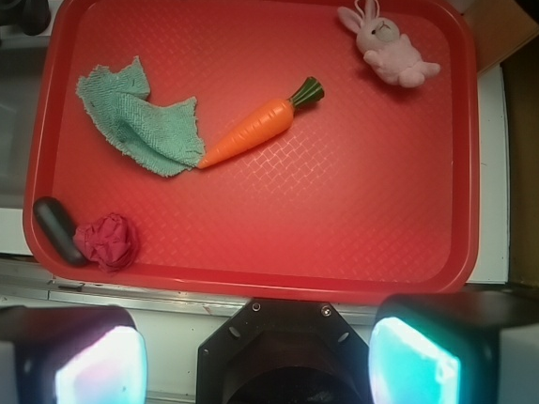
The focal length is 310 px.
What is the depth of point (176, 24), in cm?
30.5
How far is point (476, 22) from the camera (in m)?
0.28
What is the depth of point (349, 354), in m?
0.26
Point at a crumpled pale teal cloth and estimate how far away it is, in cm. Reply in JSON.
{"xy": [144, 119], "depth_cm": 27.2}
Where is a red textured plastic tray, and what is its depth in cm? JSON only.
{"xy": [338, 241], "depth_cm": 28.6}
